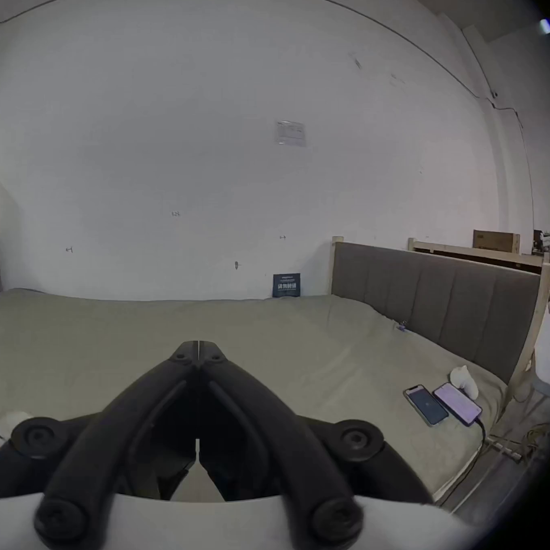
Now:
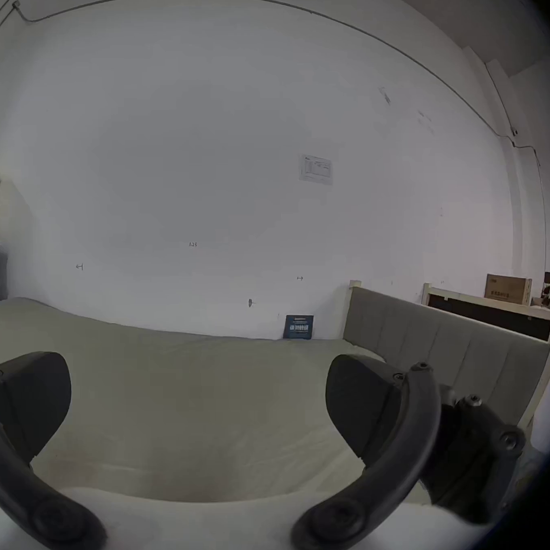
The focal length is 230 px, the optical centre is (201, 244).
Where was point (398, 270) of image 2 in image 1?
[380, 226]
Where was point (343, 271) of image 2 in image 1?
[323, 228]
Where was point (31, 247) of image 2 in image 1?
[21, 238]
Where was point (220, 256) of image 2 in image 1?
[202, 222]
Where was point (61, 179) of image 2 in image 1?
[43, 168]
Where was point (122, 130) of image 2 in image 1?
[97, 114]
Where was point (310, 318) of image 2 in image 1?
[297, 275]
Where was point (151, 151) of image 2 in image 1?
[128, 130]
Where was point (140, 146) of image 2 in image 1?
[117, 127]
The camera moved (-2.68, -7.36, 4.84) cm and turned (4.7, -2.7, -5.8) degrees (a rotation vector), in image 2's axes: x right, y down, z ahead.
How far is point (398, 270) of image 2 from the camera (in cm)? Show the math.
Same point in image 1: (380, 226)
Lens distortion: too large to triangulate
Depth by eye ≈ 117.2 cm
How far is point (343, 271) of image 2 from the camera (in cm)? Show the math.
Same point in image 1: (323, 228)
Lens distortion: too large to triangulate
Depth by eye ≈ 117.9 cm
